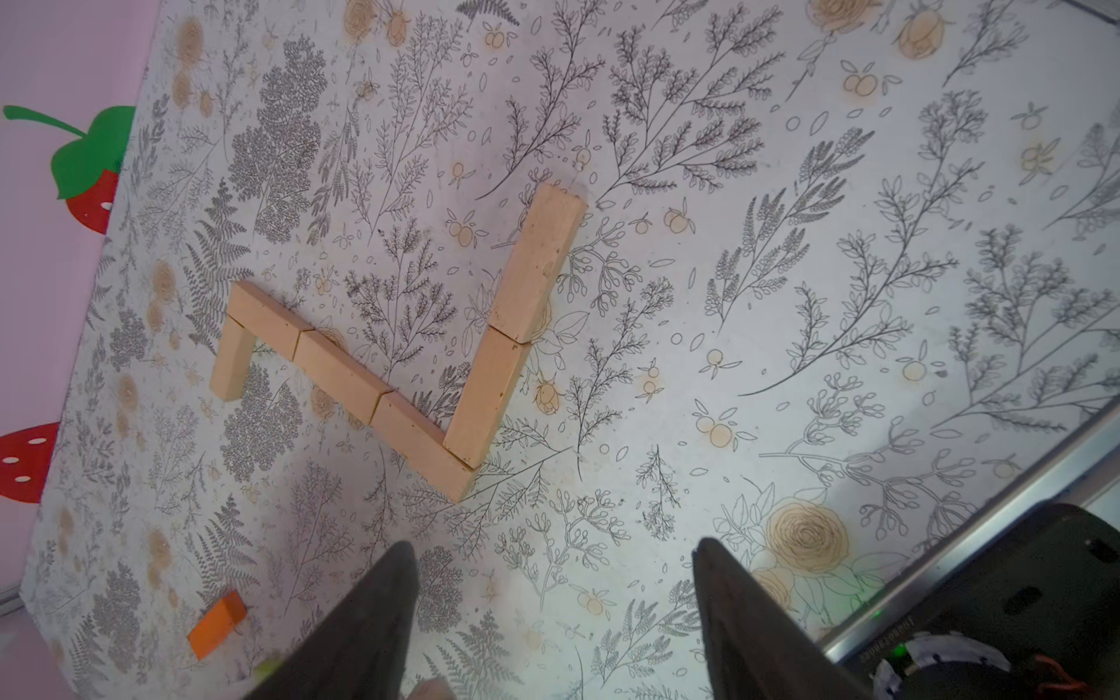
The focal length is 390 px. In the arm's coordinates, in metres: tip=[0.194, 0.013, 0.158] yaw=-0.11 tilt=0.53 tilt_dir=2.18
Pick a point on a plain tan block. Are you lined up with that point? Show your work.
Plain tan block: at (557, 210)
Going straight down, the gripper lands at: (648, 413)
Error right in the picture ≈ -0.054 m
Error up in the picture ≈ 0.115 m
Picture right, in the arm's axes = (cos(yaw), sin(yaw)) = (cos(-0.11), sin(-0.11)) = (0.994, -0.110)
Picture up, in the arm's axes = (-sin(yaw), cos(yaw)) = (0.110, 0.994)
Move = error right × picture right + error up × picture up = -0.054 × (0.994, -0.110) + 0.115 × (0.110, 0.994) = (-0.041, 0.120) m
New position = tip + move = (0.194, 0.013) + (-0.041, 0.120) = (0.153, 0.133) m
Distance to move = √((-0.041)² + 0.120²) = 0.127 m
Lined up (within 0.02 m)? 0.127 ≥ 0.02, so no
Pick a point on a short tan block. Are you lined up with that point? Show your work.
Short tan block: at (235, 346)
Going straight down, the gripper lands at: (648, 413)
Error right in the picture ≈ -0.364 m
Error up in the picture ≈ 0.027 m
Picture right, in the arm's axes = (cos(yaw), sin(yaw)) = (cos(-0.11), sin(-0.11)) = (0.994, -0.110)
Picture up, in the arm's axes = (-sin(yaw), cos(yaw)) = (0.110, 0.994)
Move = error right × picture right + error up × picture up = -0.364 × (0.994, -0.110) + 0.027 × (0.110, 0.994) = (-0.359, 0.067) m
New position = tip + move = (0.194, 0.013) + (-0.359, 0.067) = (-0.165, 0.080) m
Distance to move = √((-0.359)² + 0.067²) = 0.365 m
Lined up (within 0.02 m)? 0.365 ≥ 0.02, so no
